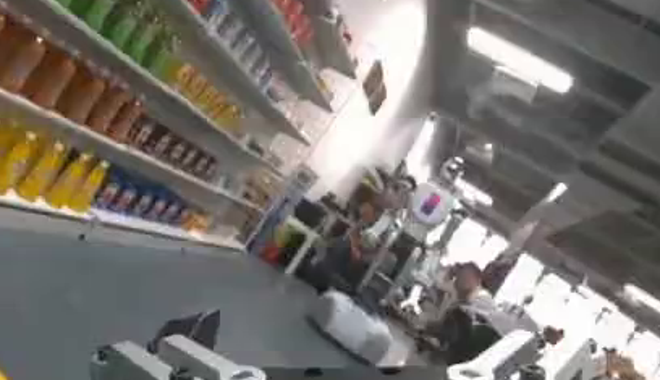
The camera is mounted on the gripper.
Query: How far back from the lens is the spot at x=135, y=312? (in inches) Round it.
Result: 78 inches
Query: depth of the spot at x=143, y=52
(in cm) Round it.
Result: 206 centimeters
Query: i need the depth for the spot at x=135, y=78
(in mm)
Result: 2152 millimeters
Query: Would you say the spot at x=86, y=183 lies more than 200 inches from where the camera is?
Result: nope
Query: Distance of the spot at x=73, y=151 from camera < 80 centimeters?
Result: nope
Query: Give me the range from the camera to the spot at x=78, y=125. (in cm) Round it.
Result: 196 centimeters
